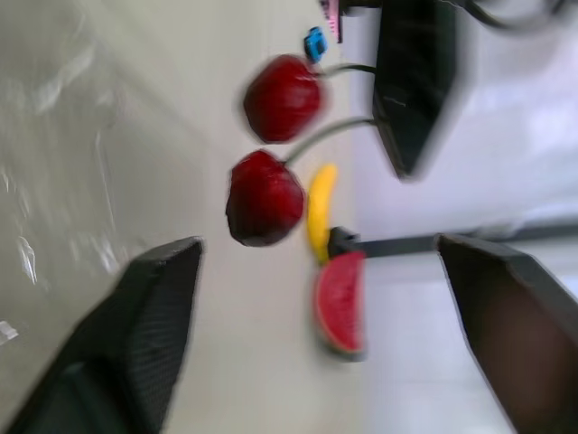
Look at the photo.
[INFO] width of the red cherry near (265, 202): 2.5 cm.
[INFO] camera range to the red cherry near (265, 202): 9.8 cm.
